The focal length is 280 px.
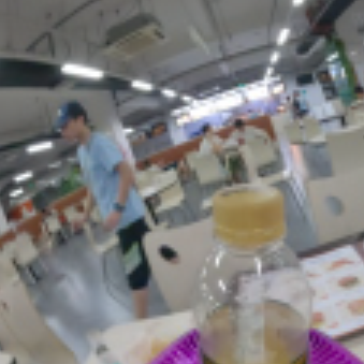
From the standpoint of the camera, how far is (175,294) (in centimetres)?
82.1

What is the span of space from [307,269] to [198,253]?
0.36 meters

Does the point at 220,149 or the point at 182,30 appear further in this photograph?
the point at 182,30

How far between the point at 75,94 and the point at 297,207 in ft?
18.58

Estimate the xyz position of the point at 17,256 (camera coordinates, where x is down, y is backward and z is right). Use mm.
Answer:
(1091, -4099, -2946)

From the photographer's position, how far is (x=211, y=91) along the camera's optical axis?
24.287ft

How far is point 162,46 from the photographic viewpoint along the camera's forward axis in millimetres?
5588

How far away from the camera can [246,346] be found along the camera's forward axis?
0.09 m

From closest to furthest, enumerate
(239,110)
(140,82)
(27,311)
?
(27,311) < (140,82) < (239,110)

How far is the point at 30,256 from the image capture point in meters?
4.21

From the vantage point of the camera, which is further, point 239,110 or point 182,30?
point 239,110

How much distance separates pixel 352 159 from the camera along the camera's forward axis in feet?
4.86

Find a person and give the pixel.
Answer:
(114,184)

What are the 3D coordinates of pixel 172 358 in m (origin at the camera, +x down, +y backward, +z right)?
(0.070, -0.098, -0.008)

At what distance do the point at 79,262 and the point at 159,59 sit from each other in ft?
15.28

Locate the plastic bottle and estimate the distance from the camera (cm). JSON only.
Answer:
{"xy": [256, 330], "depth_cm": 8.7}

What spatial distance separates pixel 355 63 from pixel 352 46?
429 millimetres

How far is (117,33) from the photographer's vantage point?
11.757ft

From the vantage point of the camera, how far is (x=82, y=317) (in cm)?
259.6
